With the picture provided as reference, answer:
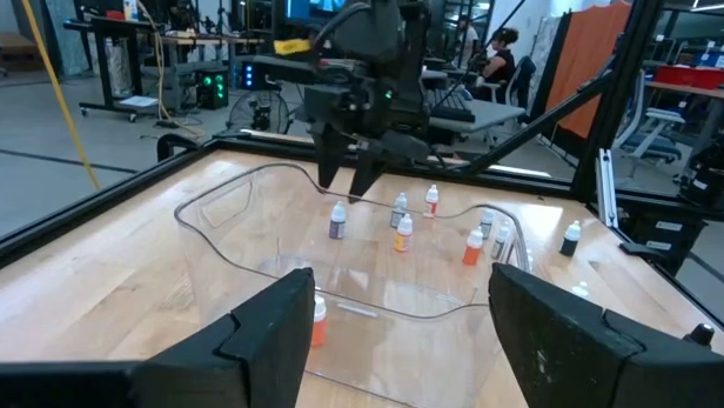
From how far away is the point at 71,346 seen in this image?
290 millimetres

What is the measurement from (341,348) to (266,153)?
51.8 cm

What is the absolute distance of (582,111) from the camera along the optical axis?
772 millimetres

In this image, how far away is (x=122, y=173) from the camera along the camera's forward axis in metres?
2.63

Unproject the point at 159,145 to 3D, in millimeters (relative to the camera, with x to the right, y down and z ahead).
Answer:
(-368, -107, 689)

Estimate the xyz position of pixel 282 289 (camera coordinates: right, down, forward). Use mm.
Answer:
(-18, 20, 88)

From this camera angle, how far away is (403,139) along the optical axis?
1.354ft

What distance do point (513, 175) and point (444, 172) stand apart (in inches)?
5.71

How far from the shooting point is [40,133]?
313.2 centimetres

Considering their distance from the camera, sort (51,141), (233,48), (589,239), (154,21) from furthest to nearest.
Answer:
(233,48) → (154,21) → (51,141) → (589,239)

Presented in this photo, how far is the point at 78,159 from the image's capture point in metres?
2.72

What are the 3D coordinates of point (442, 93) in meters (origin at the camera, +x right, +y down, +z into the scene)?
(0.255, -0.351, 1.210)

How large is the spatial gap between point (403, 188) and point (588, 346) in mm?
624

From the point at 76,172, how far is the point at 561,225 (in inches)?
116.66

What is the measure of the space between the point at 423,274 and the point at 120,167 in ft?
9.49

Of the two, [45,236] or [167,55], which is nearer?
[45,236]

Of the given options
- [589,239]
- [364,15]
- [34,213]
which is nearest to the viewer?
[364,15]

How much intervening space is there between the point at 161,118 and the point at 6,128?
116.9cm

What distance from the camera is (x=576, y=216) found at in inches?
25.73

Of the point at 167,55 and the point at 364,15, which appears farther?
the point at 167,55

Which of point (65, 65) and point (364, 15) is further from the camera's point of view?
point (65, 65)

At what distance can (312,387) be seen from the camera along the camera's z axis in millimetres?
279

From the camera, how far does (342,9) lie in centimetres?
36.6
